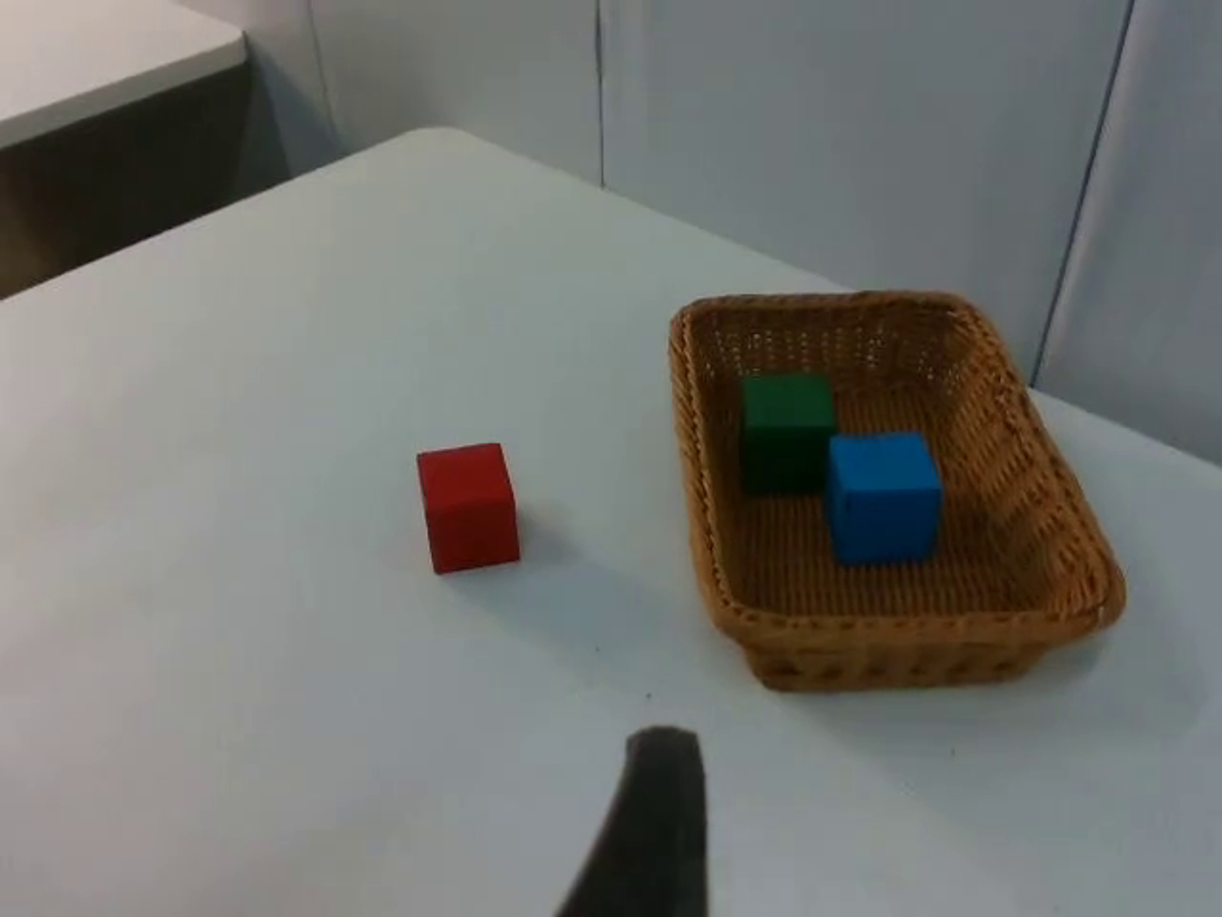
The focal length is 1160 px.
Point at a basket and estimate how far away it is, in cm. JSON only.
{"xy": [898, 640], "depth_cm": 51.8}
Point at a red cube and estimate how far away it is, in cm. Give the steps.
Position in the image: (466, 507)
Opposite edges: (460, 448), (479, 567)
Apparent span = √((479 - 460)² + (567 - 448)²) = 121 px
Physical span ≈ 6.7 cm
Distance from the camera = focal length · physical span / apparent span = 1160 · 6.7 / 121 = 64.2 cm
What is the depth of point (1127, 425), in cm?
76.7
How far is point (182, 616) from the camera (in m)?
0.62
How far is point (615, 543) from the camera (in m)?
0.66
